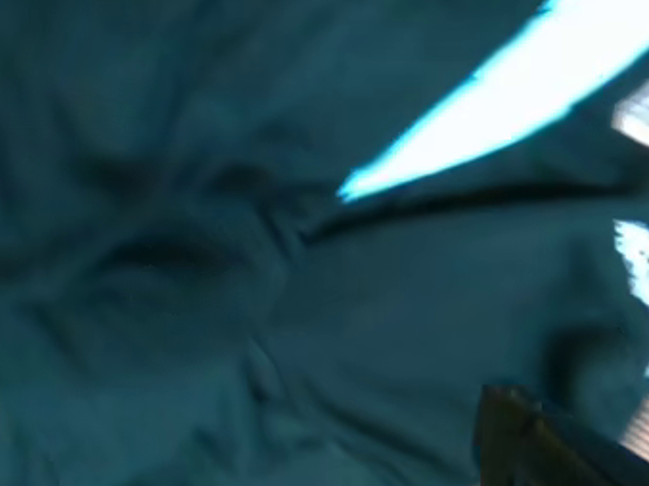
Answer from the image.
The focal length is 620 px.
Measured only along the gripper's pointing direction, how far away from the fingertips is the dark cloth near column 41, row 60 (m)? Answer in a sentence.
Ignoring sideways offset, the dark cloth near column 41, row 60 is ahead of the fingertips along the approach axis by 0.107 metres.

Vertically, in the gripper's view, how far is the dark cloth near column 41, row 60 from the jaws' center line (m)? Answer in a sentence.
To line the gripper up with the dark cloth near column 41, row 60 in its own frame, it must move 0.024 metres up.

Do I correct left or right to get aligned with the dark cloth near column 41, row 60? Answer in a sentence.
To reach the dark cloth near column 41, row 60, the hand has to go left.

